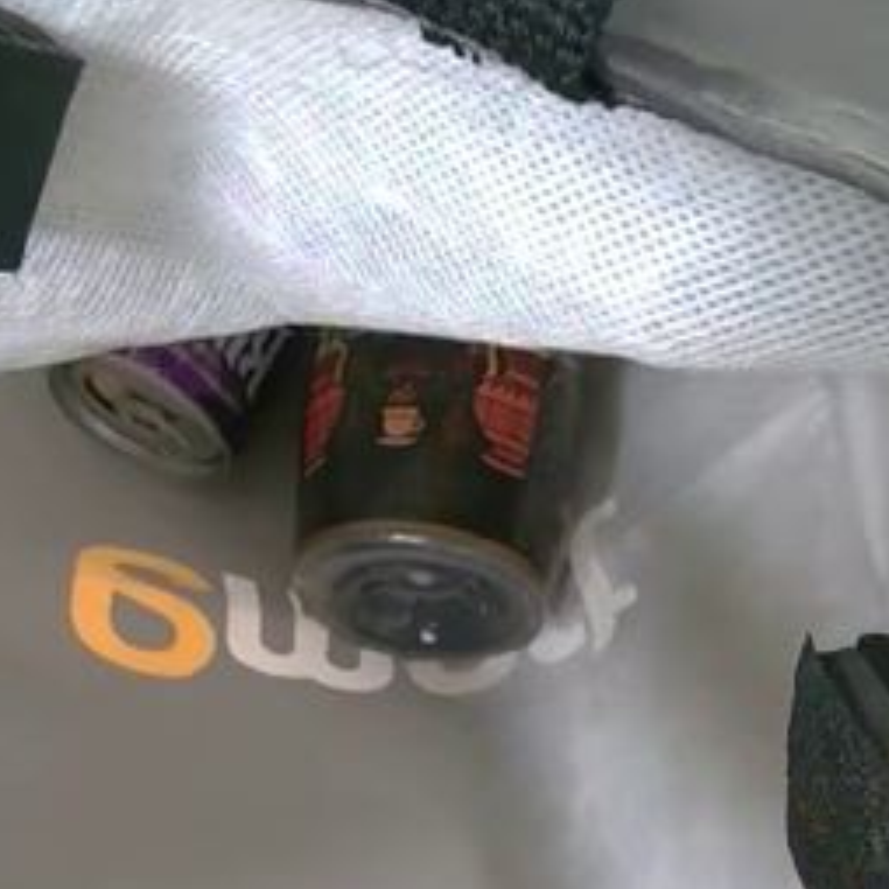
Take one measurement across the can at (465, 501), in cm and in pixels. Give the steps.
Real span ≈ 6.3 cm
Edge pixels: (300, 485), (568, 512)
Apparent span = √((568 - 300)² + (512 - 485)²) = 269 px
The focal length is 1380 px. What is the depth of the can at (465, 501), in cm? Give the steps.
Distance = focal length × real span / apparent span = 1380 × 6.3 / 269 = 32.3 cm
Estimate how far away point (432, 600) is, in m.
0.32
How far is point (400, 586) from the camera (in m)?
0.32
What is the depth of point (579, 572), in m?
0.32
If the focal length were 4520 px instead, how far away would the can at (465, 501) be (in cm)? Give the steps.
Distance = focal length × real span / apparent span = 4520 × 6.3 / 269 = 105.9 cm
